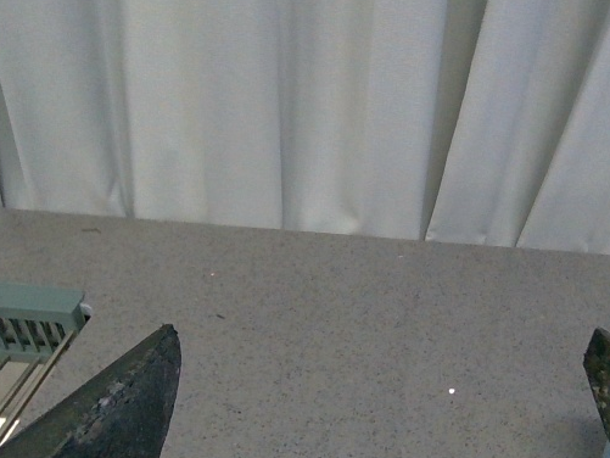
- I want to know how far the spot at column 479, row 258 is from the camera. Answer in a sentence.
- From where the picture was taken, the spot at column 479, row 258 is about 61.7 cm away.
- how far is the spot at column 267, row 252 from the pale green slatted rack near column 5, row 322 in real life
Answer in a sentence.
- In the real scene, the pale green slatted rack near column 5, row 322 and the spot at column 267, row 252 are separated by 28.8 cm, point to point.
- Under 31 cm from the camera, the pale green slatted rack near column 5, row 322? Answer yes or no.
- no
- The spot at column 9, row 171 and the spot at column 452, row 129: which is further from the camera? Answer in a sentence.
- Of the spot at column 9, row 171 and the spot at column 452, row 129, the one sitting further away is the spot at column 9, row 171.
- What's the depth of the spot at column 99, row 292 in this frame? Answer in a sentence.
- From where the picture was taken, the spot at column 99, row 292 is about 54.6 cm away.
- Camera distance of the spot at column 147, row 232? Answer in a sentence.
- The estimated depth of the spot at column 147, row 232 from the camera is 65.4 cm.
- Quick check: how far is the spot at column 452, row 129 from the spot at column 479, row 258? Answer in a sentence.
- Between the spot at column 452, row 129 and the spot at column 479, row 258, the distance is 16.8 cm.
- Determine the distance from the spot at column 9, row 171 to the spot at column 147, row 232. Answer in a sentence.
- From the spot at column 9, row 171 to the spot at column 147, row 232 it is 21.6 cm.
